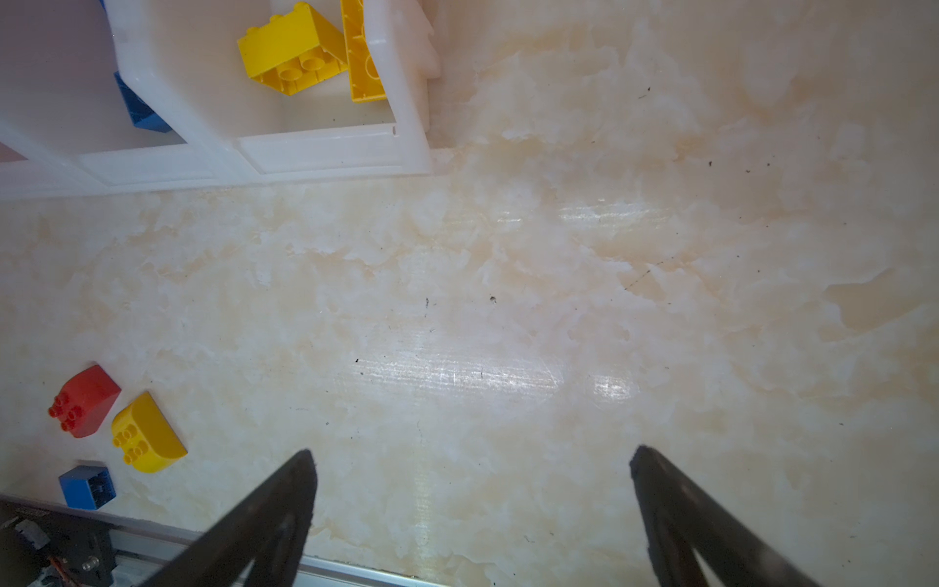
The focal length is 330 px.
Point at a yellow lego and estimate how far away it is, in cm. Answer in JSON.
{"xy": [291, 52], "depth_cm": 17.5}
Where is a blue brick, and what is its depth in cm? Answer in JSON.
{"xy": [86, 484], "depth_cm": 31.1}
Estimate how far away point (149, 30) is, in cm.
14.2
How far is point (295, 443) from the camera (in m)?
0.270
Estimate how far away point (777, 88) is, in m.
0.165
